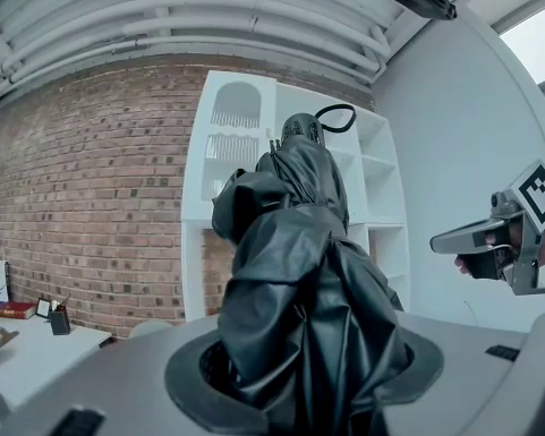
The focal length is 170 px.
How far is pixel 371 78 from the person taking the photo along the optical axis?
41.33 inches

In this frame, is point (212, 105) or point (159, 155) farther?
point (159, 155)

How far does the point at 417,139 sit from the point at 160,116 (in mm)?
1627

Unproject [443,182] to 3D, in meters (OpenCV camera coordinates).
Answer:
(0.996, -0.222, 0.703)

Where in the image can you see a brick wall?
(84,210)

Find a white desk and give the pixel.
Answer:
[16, 351]

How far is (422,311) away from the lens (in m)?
0.772

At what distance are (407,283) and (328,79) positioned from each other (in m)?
1.594

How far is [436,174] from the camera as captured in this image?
2.444 ft

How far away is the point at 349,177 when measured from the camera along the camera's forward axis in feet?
2.454

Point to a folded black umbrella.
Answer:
(304,276)

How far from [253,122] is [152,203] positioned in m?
0.608

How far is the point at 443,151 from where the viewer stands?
0.683 meters

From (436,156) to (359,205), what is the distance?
0.706 meters

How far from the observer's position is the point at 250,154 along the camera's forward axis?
22.99 inches

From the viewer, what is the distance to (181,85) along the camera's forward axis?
881 millimetres

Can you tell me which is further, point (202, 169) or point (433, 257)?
point (433, 257)

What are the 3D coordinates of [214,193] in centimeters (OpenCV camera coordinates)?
(-18.6, -8.0, 54.2)

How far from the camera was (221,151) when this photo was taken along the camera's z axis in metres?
0.565

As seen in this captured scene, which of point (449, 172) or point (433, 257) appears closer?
point (449, 172)
